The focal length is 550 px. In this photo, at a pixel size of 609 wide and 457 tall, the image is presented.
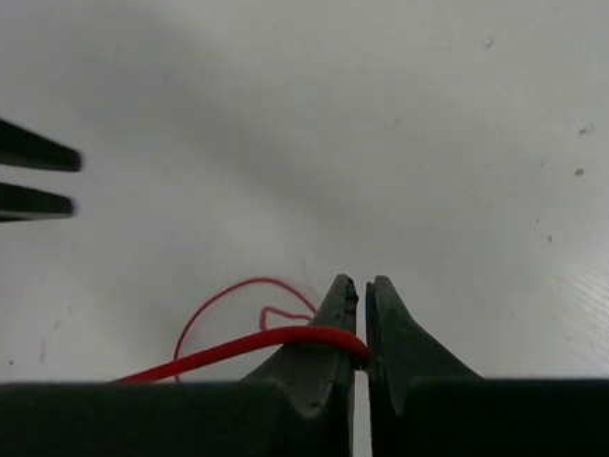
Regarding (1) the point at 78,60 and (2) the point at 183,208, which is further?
(1) the point at 78,60

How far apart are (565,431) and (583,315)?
13.68 inches

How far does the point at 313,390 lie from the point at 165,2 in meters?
0.469

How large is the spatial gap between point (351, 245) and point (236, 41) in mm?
191

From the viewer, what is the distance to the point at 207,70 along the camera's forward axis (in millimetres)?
456

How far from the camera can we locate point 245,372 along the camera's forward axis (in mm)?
438

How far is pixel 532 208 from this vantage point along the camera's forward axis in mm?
349

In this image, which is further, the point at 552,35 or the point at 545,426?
the point at 552,35

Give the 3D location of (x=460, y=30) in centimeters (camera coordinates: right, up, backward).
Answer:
(10.8, 13.9, -36.9)

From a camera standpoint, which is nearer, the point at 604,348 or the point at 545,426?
the point at 545,426

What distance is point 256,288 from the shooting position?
0.434 metres

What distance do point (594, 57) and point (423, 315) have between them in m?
0.205

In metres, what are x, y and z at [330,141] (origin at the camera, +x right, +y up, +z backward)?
(0.019, 0.065, -0.410)

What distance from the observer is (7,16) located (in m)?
0.554

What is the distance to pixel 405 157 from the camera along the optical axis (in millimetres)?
385

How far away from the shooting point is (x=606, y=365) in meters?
0.330

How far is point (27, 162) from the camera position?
0.576 ft
